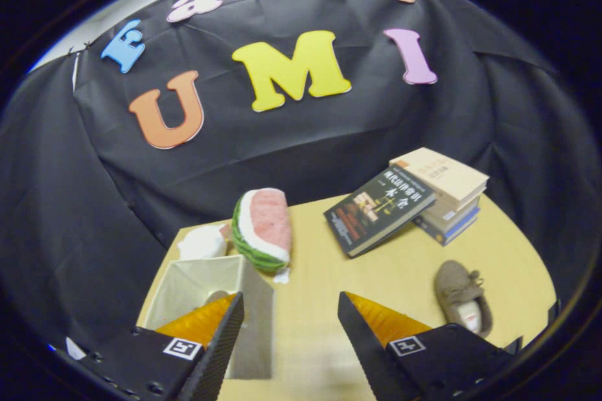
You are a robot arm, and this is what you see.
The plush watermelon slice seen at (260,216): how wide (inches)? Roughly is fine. 6 in
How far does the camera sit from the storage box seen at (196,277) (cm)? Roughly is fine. 43 cm
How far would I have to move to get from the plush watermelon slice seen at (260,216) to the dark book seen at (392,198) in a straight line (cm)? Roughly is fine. 33 cm
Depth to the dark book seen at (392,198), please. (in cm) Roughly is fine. 48 cm
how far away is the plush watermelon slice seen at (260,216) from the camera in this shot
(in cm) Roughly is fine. 51 cm
